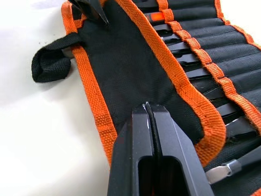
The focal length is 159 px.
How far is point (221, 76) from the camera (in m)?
0.111
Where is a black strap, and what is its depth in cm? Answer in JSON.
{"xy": [48, 66], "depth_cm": 11.5}
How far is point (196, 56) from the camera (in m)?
0.122
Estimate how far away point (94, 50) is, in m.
0.130
